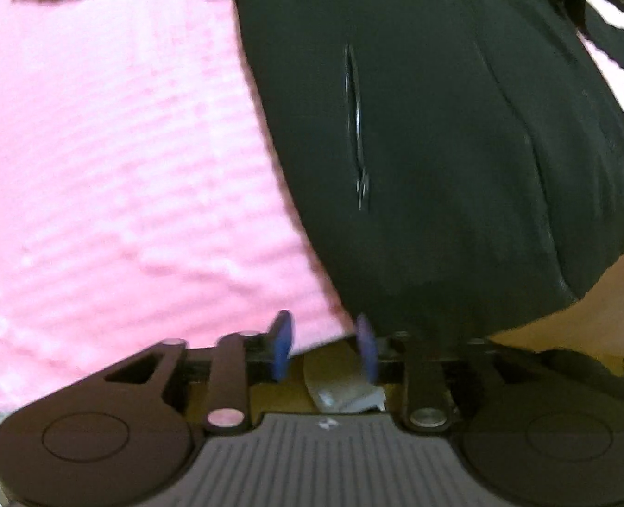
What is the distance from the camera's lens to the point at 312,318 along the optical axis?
0.24 metres

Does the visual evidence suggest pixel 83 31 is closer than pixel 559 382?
No

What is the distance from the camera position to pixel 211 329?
237 millimetres

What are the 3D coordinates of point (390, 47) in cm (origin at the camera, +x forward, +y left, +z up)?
(27.6, -7.1, 19.3)

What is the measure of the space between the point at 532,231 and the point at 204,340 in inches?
11.41

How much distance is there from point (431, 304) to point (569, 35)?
0.47 m

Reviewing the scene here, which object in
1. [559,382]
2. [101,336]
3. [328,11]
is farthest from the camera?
[328,11]

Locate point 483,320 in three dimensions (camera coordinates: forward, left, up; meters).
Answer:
(0.255, -0.140, -0.056)

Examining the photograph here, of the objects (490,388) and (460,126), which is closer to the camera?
(490,388)

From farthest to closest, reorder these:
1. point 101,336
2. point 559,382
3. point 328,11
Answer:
1. point 328,11
2. point 101,336
3. point 559,382

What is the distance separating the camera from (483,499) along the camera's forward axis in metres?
0.04

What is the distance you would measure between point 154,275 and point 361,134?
0.19 m

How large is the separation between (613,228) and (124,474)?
0.45 m

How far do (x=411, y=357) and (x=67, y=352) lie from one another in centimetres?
26.4

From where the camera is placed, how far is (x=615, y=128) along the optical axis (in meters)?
0.31

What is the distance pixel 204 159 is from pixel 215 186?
24 mm

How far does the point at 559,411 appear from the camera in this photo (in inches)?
2.17

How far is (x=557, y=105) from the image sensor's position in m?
0.30

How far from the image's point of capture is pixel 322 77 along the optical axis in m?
0.26

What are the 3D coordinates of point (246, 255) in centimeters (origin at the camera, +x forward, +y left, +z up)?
(24.5, 4.7, -0.1)

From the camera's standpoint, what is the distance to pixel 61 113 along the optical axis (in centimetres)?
23.8

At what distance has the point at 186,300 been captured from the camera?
9.35 inches
